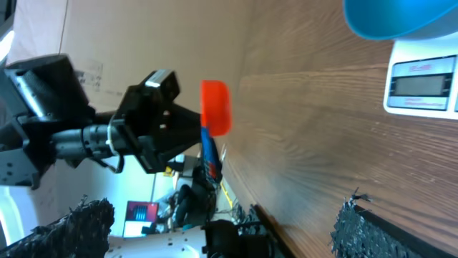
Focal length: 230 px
**To point the jaws dead-on at the scale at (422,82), how much should they move horizontally and vertically in the tool frame? Reply in plain English.**
Move the gripper 21.7 cm to the right and 1.1 cm up.

**If the gripper moves 30 cm in the direction it points, is it still short of the scale, or not? Return a boolean.**
False

